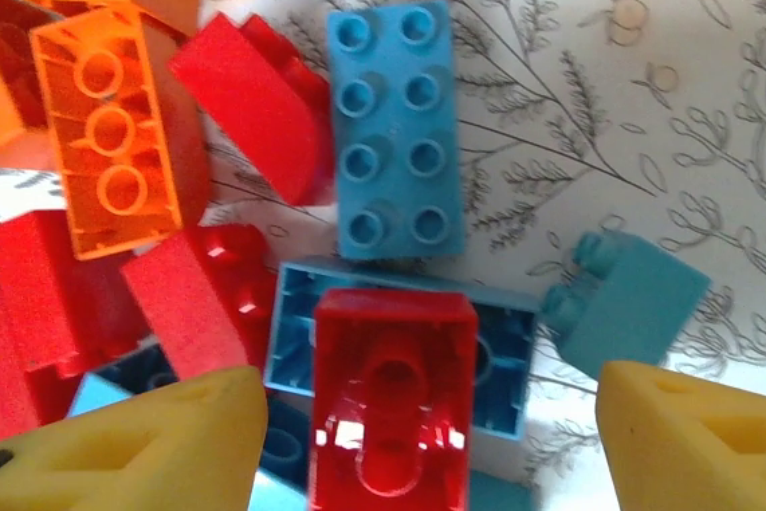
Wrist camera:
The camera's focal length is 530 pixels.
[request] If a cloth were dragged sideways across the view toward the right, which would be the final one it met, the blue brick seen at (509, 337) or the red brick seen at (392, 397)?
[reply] the blue brick
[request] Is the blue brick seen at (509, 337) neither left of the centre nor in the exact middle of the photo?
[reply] yes
